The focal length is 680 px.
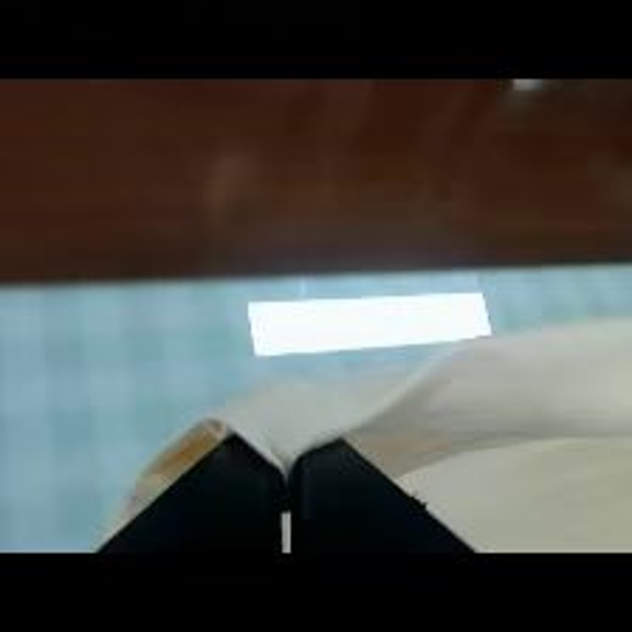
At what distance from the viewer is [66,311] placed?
63.0 centimetres

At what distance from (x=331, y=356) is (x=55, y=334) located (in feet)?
0.90

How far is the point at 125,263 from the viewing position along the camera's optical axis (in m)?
0.66

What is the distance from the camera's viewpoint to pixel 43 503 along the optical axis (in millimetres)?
570

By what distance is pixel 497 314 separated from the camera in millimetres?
788

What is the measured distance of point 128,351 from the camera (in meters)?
0.64

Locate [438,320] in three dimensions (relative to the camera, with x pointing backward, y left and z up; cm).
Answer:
(-76.1, -16.2, 0.8)

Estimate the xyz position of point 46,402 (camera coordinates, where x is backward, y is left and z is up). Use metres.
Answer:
(-0.602, 0.220, -0.067)

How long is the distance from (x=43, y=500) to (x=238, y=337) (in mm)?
234

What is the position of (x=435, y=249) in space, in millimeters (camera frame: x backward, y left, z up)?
(-787, -164, 90)

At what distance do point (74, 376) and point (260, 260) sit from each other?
0.22 meters

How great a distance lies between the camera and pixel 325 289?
2.388 ft

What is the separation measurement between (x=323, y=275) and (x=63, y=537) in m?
0.36

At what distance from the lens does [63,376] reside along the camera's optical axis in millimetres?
614

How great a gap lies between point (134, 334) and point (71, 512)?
0.17m

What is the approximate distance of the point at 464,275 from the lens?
79.0 centimetres

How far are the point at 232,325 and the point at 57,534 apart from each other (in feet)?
0.82

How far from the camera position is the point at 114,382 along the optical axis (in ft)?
2.05
